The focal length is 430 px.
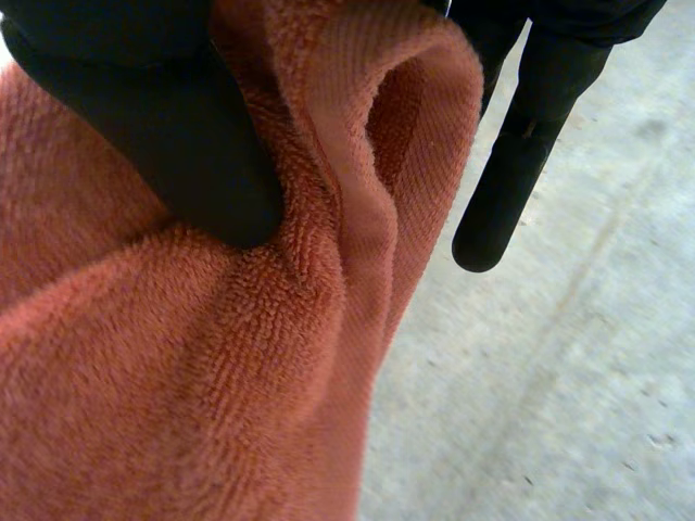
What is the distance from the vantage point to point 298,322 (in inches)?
3.93

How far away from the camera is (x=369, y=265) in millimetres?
105

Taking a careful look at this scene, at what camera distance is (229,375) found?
0.327 ft

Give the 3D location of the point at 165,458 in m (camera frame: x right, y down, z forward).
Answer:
(-0.042, 0.048, 0.101)

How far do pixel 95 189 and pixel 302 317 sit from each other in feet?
0.170

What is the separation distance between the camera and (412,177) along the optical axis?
11.0cm

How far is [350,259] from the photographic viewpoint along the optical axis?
105mm

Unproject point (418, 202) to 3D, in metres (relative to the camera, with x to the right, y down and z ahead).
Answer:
(0.020, -0.014, 0.112)

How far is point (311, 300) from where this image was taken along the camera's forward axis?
0.326ft

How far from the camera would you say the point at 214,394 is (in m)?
0.099

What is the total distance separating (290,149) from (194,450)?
73mm

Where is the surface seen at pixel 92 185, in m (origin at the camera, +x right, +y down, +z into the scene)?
(-0.052, -0.015, 0.088)

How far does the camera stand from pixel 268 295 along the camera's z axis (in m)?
0.099

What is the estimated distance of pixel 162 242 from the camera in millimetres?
93
